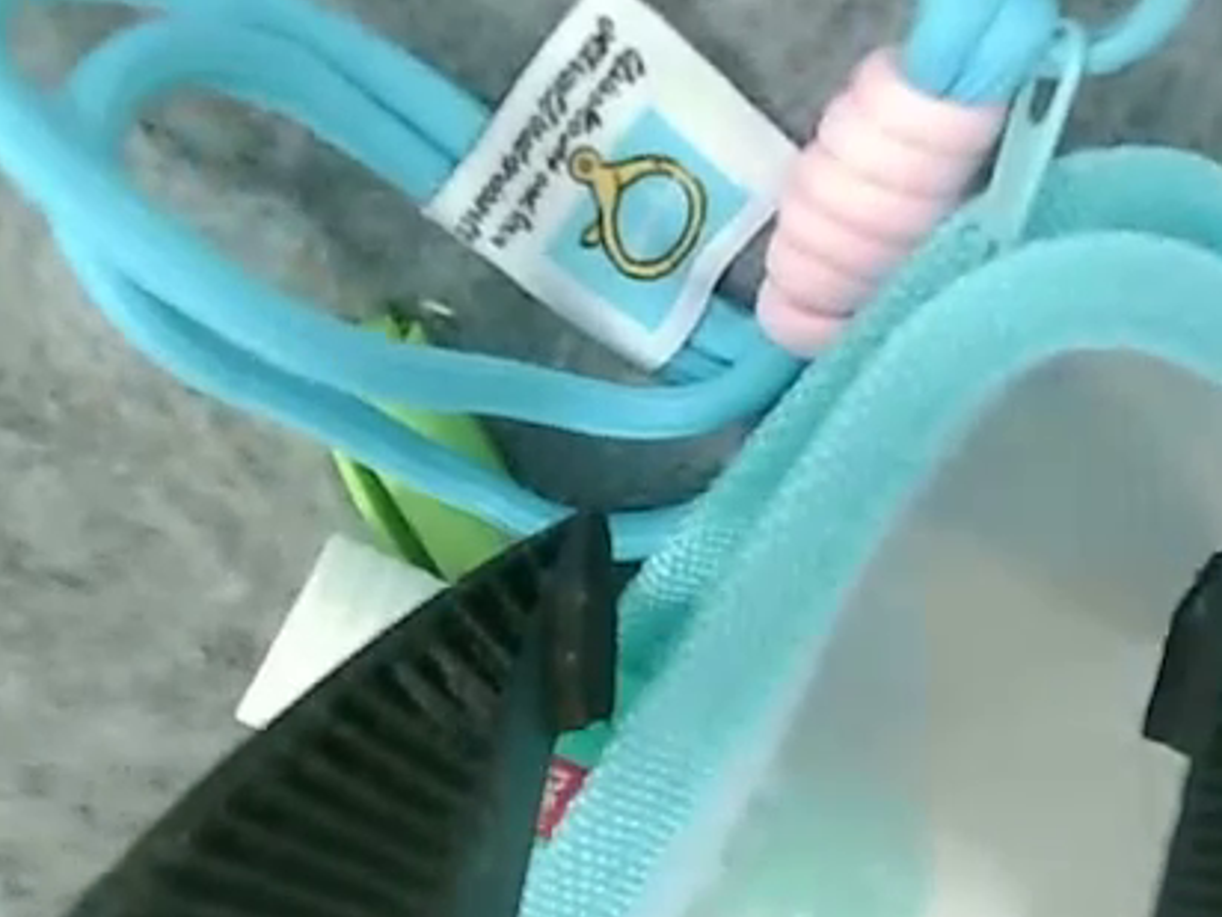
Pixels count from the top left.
the tag at (624,170) grip opening (centimetres)	3
the tag at (624,170) distance from viewpoint (centimetres)	13
